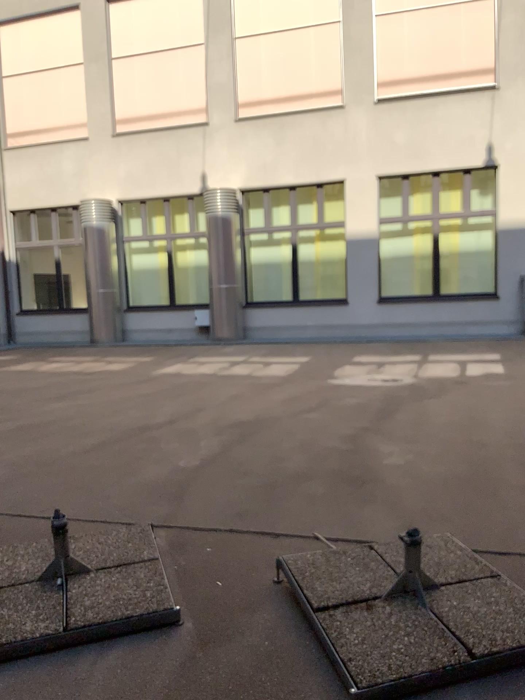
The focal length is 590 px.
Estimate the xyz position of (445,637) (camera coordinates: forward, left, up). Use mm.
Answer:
(2029, -626, -993)

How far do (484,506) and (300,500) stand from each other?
1042 mm

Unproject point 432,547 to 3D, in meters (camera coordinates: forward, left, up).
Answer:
(2.61, -0.75, -0.88)

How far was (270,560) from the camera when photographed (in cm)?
275

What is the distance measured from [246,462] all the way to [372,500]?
3.92ft

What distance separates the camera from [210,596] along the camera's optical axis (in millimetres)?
2473

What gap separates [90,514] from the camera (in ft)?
11.2

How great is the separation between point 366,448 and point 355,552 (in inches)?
81.4

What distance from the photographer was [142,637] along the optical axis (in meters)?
2.25

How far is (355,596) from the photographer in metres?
2.28

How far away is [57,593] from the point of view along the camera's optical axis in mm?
2391

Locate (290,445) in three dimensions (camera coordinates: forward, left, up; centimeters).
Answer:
(480, -21, -80)

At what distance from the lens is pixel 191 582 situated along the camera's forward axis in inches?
102

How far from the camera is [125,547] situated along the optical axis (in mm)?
2736

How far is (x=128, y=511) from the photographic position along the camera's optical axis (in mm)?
3455

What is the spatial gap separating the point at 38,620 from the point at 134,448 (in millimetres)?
2568
